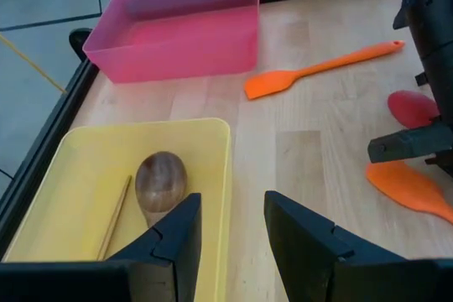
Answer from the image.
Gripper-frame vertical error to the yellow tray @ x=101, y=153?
It's 5.8 cm down.

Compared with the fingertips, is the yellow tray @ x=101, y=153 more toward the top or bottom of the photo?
The yellow tray @ x=101, y=153 is nearer the top of the photo than the fingertips.

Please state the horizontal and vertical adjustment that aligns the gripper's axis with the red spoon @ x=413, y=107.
Adjust 21.3 cm right and 0.4 cm up.

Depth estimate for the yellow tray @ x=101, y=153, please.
Somewhere near 33.2 cm.

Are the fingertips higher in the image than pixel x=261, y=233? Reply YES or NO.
YES.

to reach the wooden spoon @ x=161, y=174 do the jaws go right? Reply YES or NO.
NO.

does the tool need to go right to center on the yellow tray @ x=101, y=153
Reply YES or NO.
NO.

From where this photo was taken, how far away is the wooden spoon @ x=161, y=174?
Estimated at 26.8 cm.

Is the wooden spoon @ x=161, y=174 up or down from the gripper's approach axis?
Move down.

